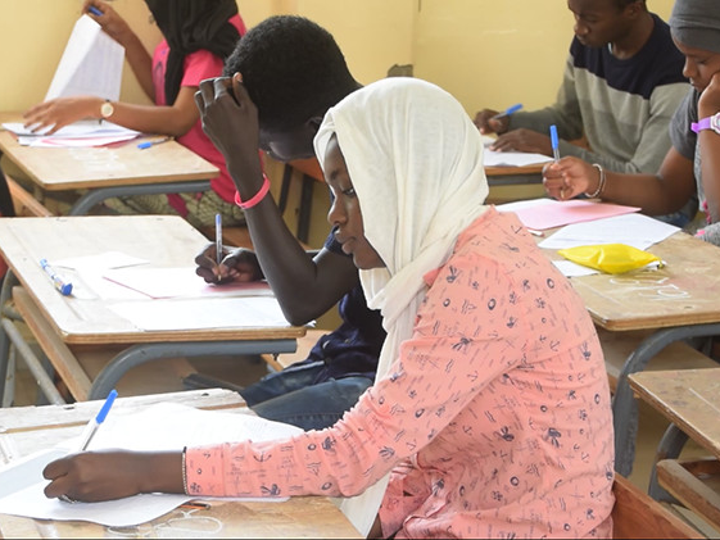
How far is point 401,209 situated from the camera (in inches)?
120

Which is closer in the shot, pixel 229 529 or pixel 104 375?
pixel 229 529

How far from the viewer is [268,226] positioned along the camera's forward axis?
437 centimetres

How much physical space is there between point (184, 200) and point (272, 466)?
4932mm

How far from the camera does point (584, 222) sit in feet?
18.6

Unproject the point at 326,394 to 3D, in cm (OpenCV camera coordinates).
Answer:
(-6, 21, 396)

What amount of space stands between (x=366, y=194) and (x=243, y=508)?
1.64 feet

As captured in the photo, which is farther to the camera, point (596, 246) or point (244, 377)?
point (244, 377)

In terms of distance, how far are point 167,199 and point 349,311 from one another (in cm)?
344

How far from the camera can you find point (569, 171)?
5.91m

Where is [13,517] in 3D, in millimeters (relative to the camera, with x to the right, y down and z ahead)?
(-407, 291, 2724)

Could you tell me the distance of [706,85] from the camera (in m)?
5.73

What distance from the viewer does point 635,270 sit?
504 cm

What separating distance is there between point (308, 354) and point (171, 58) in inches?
127

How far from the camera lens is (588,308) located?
450cm

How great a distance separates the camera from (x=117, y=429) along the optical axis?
3.18m

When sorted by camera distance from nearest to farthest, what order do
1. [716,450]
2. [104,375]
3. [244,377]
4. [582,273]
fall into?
[716,450] < [104,375] < [582,273] < [244,377]

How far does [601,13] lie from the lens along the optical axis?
23.3 ft

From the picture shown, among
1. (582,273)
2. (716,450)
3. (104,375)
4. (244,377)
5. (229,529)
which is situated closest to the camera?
(229,529)

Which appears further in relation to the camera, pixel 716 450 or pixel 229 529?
pixel 716 450

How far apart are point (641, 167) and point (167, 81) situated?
184cm

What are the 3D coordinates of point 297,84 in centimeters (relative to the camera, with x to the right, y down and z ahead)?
(-12, -35, 439)

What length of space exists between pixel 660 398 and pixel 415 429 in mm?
971
